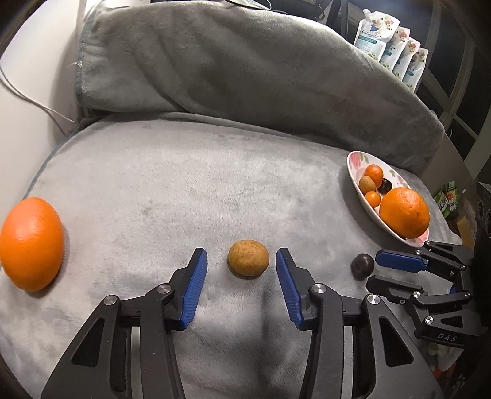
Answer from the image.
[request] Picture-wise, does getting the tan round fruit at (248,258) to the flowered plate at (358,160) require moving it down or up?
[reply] Up
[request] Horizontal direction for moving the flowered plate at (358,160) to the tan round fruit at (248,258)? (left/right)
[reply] Left
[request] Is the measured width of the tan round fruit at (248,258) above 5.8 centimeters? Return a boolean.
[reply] False
